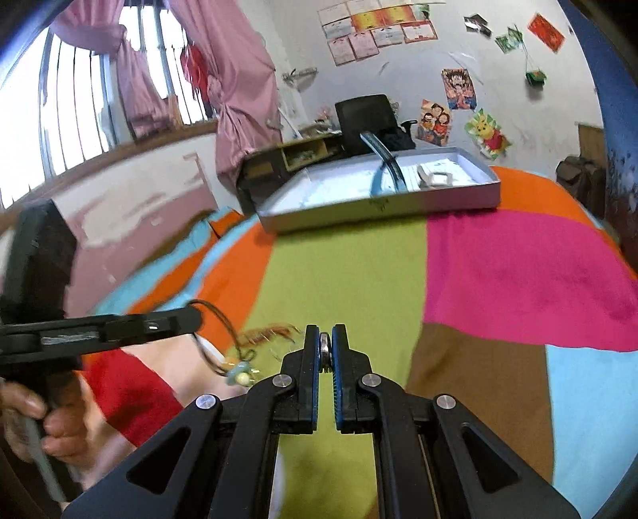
farther from lens, pixel (254, 86) or pixel (374, 185) ... pixel (254, 86)
lens-to-pixel (267, 141) distance (m) ... 1.50
nearer the camera, pixel (264, 81) or pixel (331, 240) ... pixel (331, 240)
pixel (354, 74) or pixel (165, 259) farther away ... pixel (354, 74)
